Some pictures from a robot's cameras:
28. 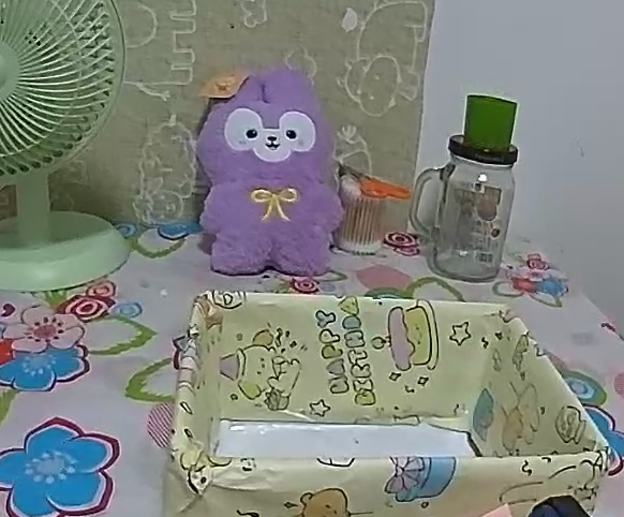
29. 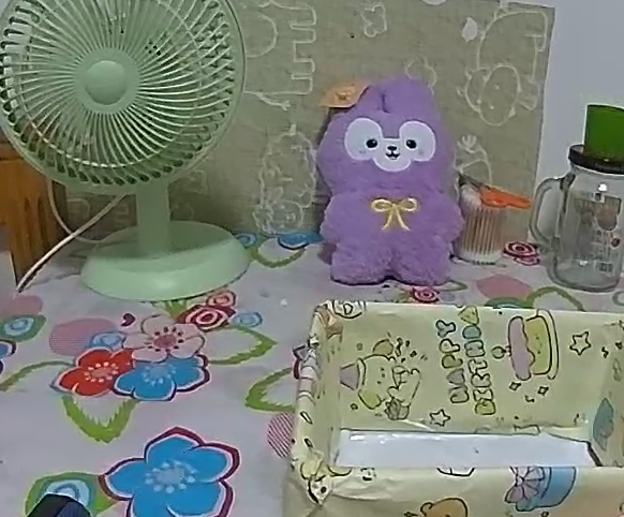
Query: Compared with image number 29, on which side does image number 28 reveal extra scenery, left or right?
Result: Right.
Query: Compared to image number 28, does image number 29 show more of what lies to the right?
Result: No.
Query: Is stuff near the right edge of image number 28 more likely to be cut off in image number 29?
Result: Yes.
